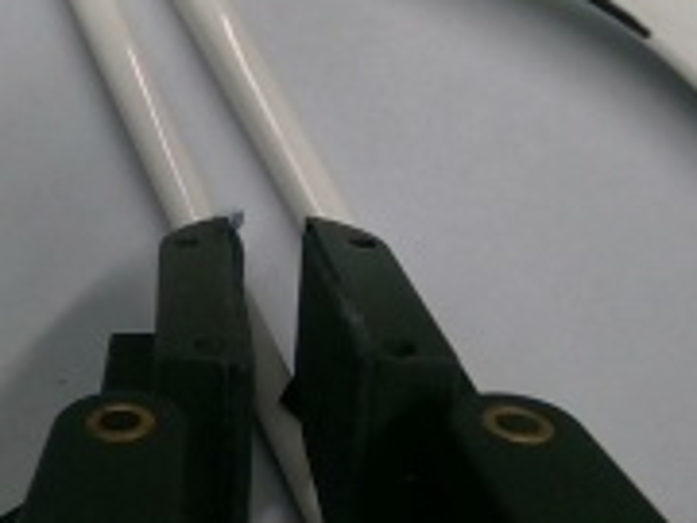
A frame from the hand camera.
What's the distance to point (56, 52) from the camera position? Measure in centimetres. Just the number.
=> 12.6
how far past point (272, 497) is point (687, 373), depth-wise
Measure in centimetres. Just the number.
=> 3.6
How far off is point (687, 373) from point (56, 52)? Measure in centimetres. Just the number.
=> 10.6
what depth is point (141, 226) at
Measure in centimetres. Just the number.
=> 11.9
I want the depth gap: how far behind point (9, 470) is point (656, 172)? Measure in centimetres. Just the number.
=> 4.2
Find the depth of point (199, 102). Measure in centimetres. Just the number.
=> 12.9
